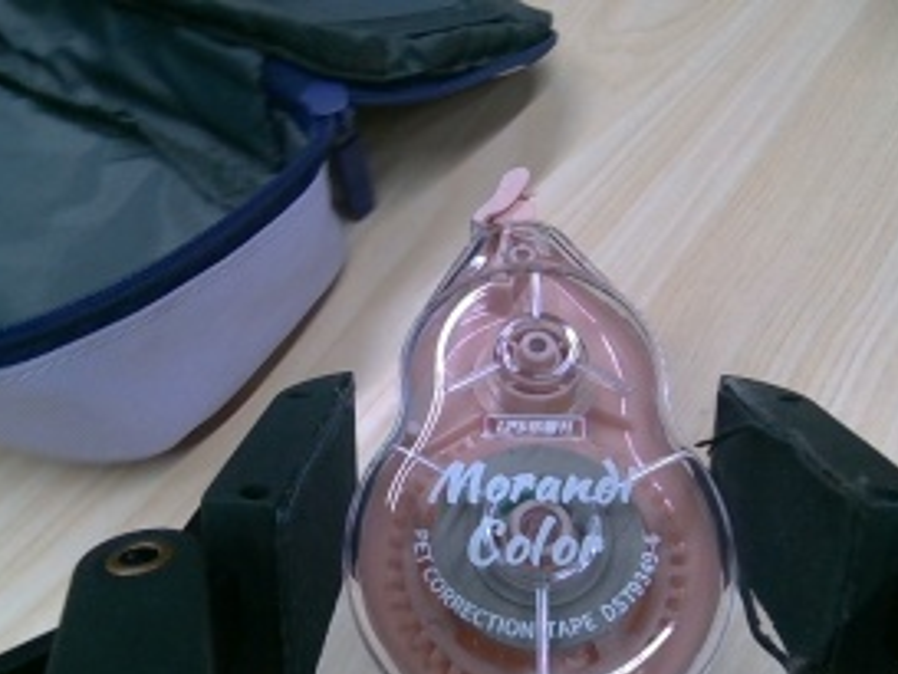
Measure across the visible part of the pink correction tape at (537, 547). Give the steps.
True size ~ 4.0 cm
Opposite edges: (399, 421), (724, 528)
Size in the image = sqrt((724 - 399)**2 + (528 - 421)**2) = 342 px
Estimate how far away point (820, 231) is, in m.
0.196
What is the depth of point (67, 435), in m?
0.151
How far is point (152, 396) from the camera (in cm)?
15.1
